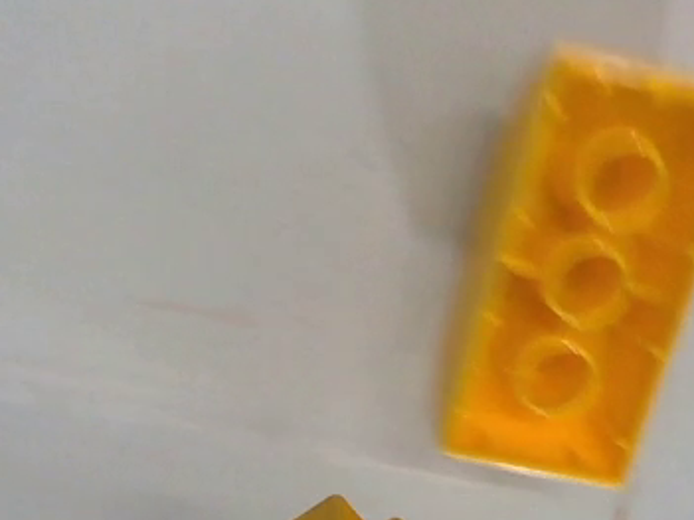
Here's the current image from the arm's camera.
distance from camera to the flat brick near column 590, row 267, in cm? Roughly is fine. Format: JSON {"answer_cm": 12}
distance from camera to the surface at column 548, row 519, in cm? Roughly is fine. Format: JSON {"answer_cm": 15}
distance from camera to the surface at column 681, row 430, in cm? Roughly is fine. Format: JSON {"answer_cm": 15}
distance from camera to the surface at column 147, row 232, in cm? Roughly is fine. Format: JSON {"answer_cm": 14}
